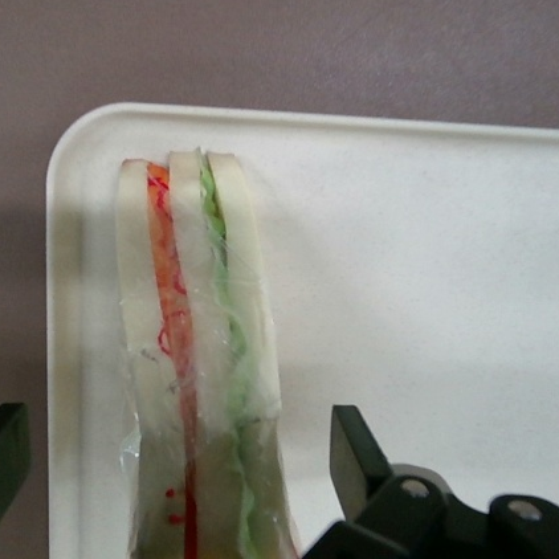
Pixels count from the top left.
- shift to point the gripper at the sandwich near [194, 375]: Right: 0.003 metres, then up: 0.013 metres
